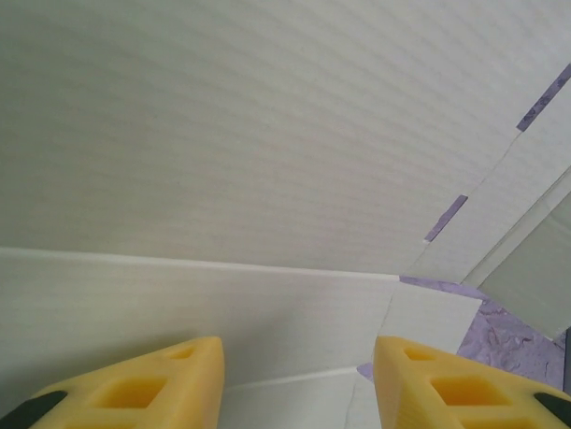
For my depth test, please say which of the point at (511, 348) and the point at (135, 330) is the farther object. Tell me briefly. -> Farther: the point at (511, 348)
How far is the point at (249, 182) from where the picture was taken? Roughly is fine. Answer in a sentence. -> It's 80 mm away.
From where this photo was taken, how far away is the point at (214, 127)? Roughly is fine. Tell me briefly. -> About 69 mm.
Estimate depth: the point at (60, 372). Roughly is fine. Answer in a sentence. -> The camera is 78 mm from the point at (60, 372).
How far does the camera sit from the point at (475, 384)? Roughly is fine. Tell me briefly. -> Maybe 68 mm.
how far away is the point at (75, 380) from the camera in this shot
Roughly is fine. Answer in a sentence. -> It's 68 mm away.
